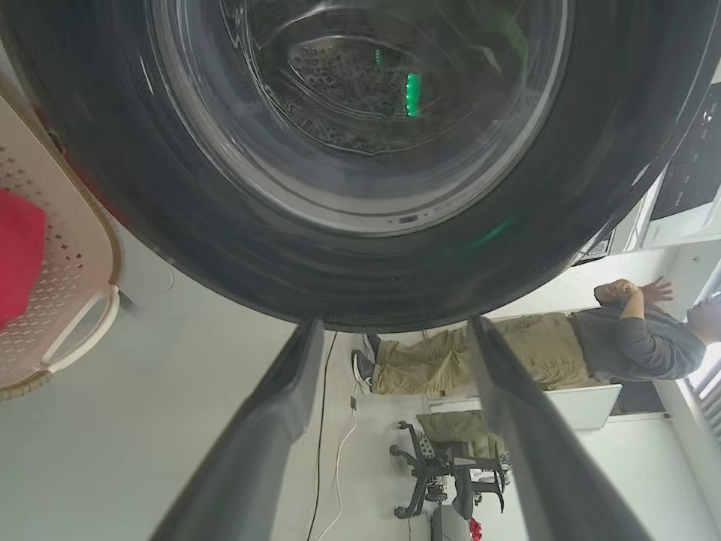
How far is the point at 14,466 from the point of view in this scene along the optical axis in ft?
1.43

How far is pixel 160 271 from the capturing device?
0.53 metres

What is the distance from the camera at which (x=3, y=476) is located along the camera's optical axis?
1.381 feet

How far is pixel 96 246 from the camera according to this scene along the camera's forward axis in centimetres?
41.2

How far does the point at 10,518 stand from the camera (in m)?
0.42

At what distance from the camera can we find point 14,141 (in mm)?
356

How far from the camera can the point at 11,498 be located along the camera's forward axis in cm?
42.5

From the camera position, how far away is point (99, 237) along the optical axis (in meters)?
0.41

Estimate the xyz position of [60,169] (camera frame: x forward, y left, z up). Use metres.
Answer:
(0.375, 0.293, 0.099)

